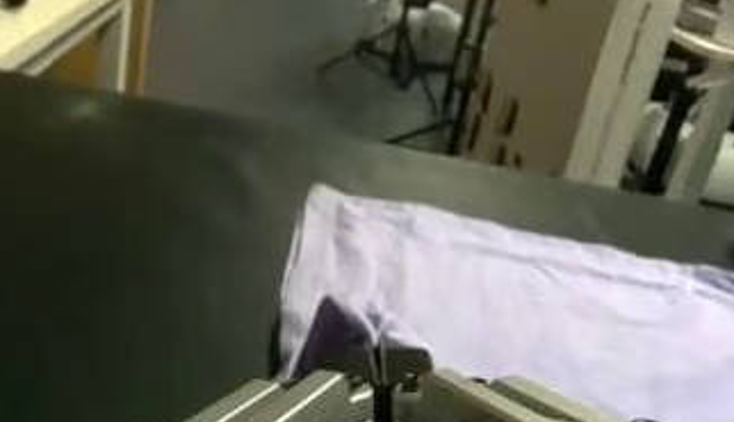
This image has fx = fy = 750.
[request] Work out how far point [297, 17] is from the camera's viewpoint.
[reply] 429.8 cm
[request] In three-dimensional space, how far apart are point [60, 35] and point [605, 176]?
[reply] 99.2 cm
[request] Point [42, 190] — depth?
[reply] 44.6 cm
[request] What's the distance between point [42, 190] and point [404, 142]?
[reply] 238.8 cm
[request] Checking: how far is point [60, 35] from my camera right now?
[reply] 78.7 cm
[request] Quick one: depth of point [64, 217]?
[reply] 42.7 cm
